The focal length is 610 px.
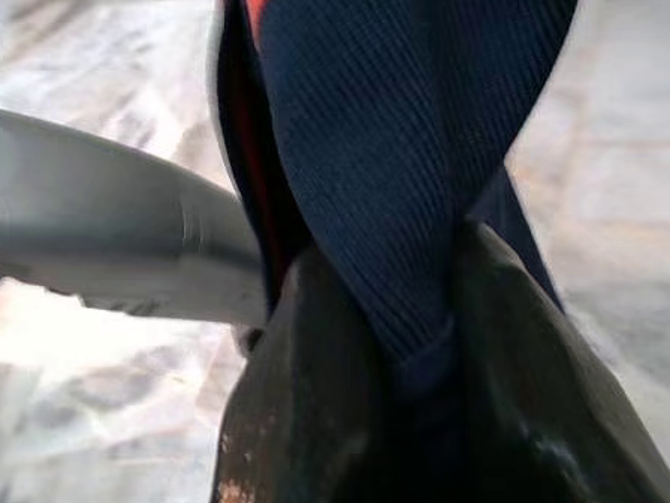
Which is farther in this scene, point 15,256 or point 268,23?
point 15,256

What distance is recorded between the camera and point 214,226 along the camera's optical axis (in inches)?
13.46

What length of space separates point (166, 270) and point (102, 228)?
46mm

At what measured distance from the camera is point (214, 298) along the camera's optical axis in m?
0.359

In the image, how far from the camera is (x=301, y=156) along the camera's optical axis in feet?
0.232

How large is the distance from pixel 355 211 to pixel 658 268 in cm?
87.3

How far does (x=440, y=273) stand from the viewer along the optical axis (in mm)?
70

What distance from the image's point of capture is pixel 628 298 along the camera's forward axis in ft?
2.674

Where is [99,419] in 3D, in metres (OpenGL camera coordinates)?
(-0.396, -0.284, -1.006)

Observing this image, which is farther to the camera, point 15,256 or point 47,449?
point 47,449

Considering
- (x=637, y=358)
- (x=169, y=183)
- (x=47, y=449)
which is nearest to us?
(x=169, y=183)

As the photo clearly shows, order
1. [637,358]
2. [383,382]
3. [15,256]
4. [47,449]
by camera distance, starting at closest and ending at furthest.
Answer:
[383,382]
[15,256]
[637,358]
[47,449]

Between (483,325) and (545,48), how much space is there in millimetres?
36

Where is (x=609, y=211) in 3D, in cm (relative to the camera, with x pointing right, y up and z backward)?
(39.9, 5.7, -87.6)

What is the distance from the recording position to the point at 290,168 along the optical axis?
7.2cm

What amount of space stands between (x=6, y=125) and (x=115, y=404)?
84.0 cm

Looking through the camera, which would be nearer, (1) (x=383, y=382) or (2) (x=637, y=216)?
(1) (x=383, y=382)

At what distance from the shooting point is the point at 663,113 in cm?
92.0

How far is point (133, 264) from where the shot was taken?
0.302 meters

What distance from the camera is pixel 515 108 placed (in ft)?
0.247

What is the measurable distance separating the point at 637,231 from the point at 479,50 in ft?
2.891

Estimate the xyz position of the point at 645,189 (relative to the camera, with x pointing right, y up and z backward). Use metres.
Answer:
(0.451, 0.089, -0.875)

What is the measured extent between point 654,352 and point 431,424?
2.697 ft
